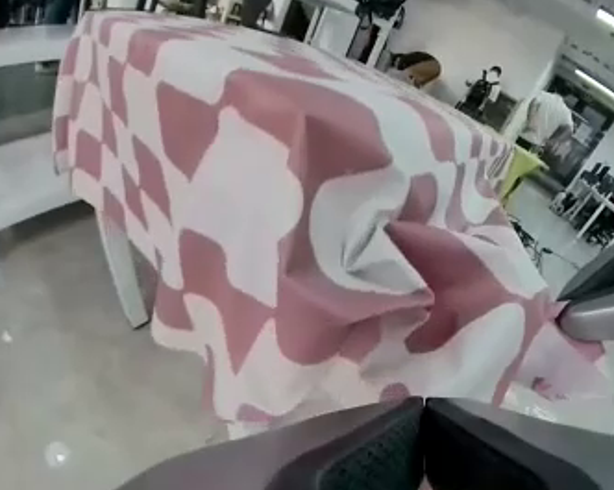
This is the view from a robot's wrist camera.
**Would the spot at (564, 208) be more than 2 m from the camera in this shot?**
yep

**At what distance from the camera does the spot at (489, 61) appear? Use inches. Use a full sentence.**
From where the picture was taken, the spot at (489, 61) is about 140.9 in away.

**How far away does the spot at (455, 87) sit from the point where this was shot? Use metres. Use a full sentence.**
The camera sees the spot at (455, 87) at a depth of 4.081 m.

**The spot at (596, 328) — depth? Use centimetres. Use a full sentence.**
In this image, the depth of the spot at (596, 328) is roughly 9.5 cm.

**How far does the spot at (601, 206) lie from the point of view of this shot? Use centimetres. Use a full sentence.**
Measured from the camera, the spot at (601, 206) is 245.3 cm away.

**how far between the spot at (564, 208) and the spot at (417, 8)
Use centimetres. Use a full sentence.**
distance from the spot at (564, 208) to the spot at (417, 8) is roughly 455.2 cm

